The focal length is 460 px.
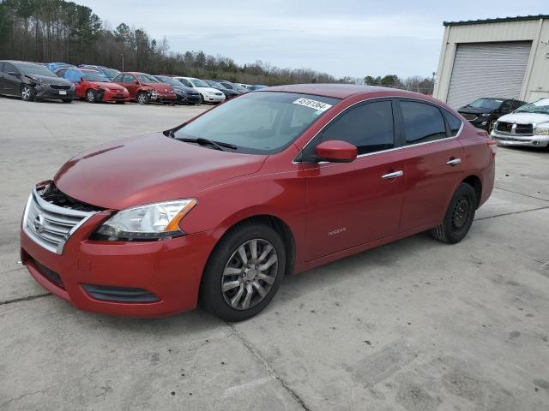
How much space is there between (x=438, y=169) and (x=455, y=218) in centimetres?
81

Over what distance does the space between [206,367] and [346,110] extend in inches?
87.3

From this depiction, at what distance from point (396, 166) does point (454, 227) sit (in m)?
1.46

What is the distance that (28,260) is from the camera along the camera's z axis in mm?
3203

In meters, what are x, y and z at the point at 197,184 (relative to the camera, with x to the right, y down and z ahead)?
(-0.48, -0.13, 2.87)

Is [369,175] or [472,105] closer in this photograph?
[369,175]

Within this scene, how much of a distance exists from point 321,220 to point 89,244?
5.35 ft

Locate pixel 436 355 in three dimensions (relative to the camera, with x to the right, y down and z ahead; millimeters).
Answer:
(1031, 959, 2955)

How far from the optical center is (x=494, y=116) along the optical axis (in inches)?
693

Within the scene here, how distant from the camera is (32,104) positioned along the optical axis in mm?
17391

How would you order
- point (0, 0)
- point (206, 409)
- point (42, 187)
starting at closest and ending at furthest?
1. point (206, 409)
2. point (42, 187)
3. point (0, 0)

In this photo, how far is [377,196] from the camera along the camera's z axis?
3.86 m

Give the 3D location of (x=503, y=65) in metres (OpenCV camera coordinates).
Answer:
(11.90, -7.27, 24.05)

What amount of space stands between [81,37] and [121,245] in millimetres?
72689

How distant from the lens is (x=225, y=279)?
3000 mm

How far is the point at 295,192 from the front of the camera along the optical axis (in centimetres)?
326

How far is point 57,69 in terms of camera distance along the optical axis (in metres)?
23.4

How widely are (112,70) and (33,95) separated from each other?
12106mm

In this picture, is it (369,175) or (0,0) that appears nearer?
(369,175)

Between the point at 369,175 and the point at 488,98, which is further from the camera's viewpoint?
the point at 488,98

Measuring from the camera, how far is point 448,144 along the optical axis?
4629 mm

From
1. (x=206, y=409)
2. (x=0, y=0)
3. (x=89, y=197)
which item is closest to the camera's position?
(x=206, y=409)

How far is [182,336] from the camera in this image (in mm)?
2951
